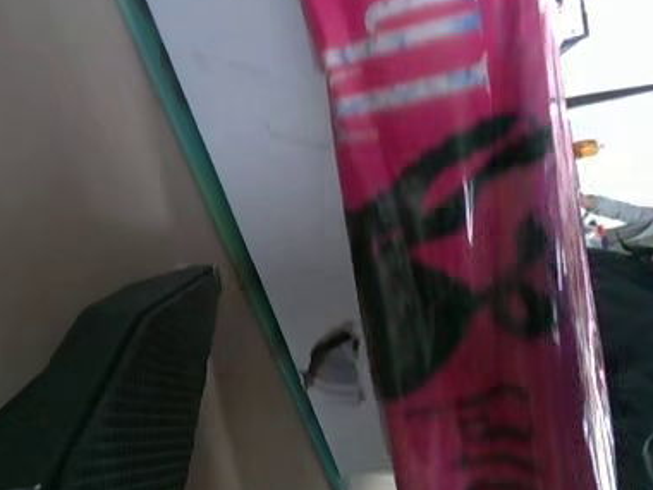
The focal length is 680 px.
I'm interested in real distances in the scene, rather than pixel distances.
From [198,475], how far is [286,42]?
6.3cm

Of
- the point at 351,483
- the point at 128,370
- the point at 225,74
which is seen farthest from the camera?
the point at 351,483

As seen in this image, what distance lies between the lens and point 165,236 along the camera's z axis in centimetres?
9.8

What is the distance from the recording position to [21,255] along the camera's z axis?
7.8cm

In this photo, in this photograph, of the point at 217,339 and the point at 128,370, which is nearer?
the point at 128,370

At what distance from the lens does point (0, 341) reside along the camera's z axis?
75 millimetres

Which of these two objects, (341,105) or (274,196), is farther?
(274,196)

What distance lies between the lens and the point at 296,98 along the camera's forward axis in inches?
3.79

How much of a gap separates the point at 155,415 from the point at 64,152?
1.34 inches

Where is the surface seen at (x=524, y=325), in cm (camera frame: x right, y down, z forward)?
(2.3, 0.9, 7.8)

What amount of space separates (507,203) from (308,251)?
0.141ft

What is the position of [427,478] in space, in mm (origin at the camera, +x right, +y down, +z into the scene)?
(12, 29, 83)

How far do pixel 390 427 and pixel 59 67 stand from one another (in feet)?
0.200

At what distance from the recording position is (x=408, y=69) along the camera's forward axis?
0.249 feet

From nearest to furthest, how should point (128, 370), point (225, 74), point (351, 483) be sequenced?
point (128, 370) → point (225, 74) → point (351, 483)

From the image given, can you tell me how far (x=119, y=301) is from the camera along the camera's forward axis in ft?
0.262

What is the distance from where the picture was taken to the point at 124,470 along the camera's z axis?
0.070 m

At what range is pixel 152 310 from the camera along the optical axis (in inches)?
3.08

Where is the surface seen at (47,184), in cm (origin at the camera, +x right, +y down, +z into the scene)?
(-3.3, -0.7, 8.3)

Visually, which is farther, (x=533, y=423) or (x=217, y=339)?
(x=217, y=339)

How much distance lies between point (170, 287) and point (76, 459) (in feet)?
0.084

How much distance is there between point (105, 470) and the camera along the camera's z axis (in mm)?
67
